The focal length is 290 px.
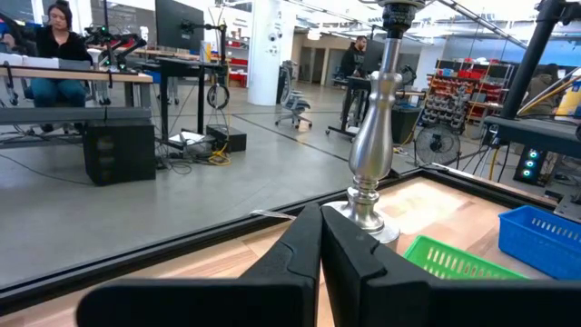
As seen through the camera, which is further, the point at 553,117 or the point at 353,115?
the point at 353,115

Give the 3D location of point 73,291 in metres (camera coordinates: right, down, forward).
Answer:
(-0.228, 0.130, 0.303)

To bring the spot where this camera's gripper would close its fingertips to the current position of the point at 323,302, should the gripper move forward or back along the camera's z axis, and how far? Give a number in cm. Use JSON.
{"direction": "forward", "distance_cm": 19.1}

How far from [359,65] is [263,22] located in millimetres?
1417

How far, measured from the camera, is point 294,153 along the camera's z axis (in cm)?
262.2

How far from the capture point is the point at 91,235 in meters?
1.372

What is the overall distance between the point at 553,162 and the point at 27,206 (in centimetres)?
388.8

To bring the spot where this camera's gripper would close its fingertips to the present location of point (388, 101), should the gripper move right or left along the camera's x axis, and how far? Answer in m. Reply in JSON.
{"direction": "right", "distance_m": 0.106}

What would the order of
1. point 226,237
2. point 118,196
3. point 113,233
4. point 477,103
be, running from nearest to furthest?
point 226,237, point 113,233, point 118,196, point 477,103

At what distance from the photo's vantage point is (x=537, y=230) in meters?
0.477

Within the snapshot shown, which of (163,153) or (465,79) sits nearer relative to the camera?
(163,153)

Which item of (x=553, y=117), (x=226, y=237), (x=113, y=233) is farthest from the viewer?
(x=113, y=233)

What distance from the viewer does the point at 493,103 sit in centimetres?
343.7

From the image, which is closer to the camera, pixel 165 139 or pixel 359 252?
pixel 359 252

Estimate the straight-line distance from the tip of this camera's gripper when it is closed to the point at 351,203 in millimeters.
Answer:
304

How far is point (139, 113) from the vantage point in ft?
6.470

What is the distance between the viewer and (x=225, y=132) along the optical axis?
2.650 m

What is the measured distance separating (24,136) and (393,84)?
9.705ft

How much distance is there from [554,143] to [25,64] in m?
1.931

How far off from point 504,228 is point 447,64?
382.1cm

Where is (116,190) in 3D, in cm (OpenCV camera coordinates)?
(-109.5, 15.0, 181.3)

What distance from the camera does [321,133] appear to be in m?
3.305

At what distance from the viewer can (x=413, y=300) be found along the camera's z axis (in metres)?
0.039

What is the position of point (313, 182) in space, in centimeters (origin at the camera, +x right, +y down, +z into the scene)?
(14.5, 11.2, 207.0)

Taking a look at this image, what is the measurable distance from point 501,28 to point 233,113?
11.148 ft

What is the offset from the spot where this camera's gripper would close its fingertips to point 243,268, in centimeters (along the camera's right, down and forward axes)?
(-6.8, 10.2, 23.7)

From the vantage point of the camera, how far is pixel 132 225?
1476 mm
